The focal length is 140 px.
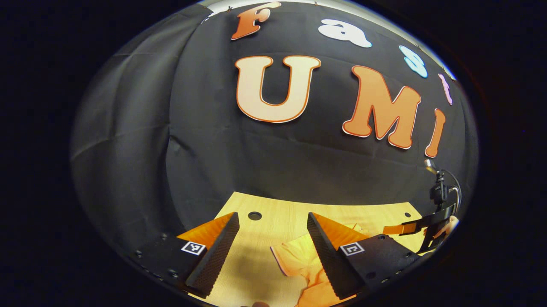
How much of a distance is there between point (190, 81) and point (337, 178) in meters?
0.81

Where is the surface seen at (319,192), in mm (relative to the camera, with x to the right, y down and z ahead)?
(211, 189, 588)

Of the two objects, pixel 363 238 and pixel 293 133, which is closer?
pixel 363 238

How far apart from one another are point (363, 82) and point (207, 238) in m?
0.60

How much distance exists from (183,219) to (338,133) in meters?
0.89

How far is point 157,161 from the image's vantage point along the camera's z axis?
0.42m

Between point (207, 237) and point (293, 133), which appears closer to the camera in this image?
point (207, 237)

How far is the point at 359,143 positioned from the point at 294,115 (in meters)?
0.29

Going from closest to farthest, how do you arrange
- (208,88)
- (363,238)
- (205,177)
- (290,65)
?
(363,238), (290,65), (208,88), (205,177)

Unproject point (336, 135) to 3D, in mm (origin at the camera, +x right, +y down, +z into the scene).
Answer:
(240, -87, 471)

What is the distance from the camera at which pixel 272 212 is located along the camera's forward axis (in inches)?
21.10

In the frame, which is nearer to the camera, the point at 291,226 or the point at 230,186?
the point at 291,226

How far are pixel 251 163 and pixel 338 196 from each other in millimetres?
451

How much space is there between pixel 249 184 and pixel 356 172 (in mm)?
498

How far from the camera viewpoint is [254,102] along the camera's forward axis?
0.51 m

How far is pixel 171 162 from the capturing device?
1.610ft

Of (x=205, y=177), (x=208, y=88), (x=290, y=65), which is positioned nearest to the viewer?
(x=290, y=65)

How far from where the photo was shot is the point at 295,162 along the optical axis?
1.822 ft

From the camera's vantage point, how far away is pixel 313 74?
403mm

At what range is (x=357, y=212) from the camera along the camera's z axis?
0.51m

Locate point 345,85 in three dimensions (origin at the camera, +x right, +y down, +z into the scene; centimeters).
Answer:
(26.4, -29.4, 38.2)

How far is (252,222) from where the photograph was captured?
45.9 centimetres

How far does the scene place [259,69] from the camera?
1.470ft
